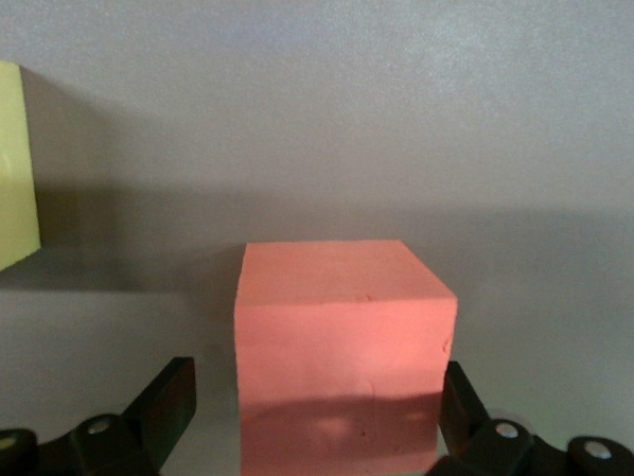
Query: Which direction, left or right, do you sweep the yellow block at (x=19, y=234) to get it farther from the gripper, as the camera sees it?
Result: Left
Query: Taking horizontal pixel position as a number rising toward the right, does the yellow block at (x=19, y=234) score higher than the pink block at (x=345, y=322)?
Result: No
